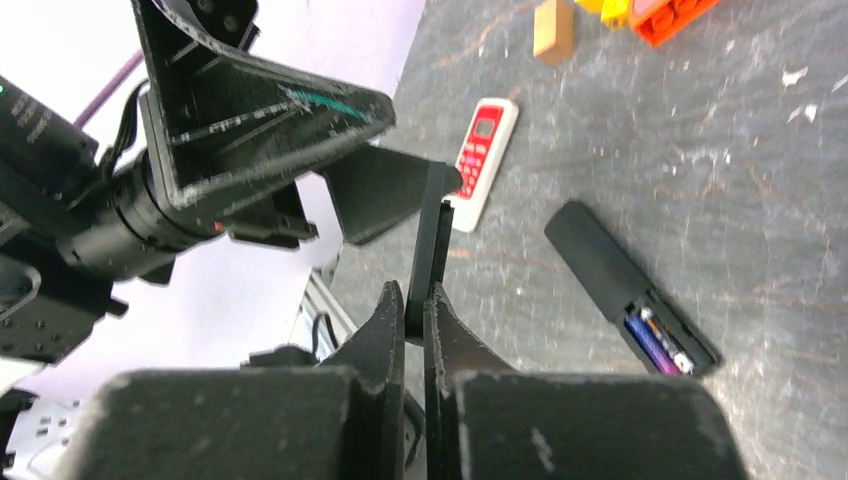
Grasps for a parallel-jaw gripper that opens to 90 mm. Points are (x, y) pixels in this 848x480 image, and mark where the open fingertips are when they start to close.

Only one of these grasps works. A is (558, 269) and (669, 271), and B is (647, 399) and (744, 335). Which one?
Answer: A

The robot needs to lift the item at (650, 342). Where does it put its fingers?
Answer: [[588, 312], [652, 254]]

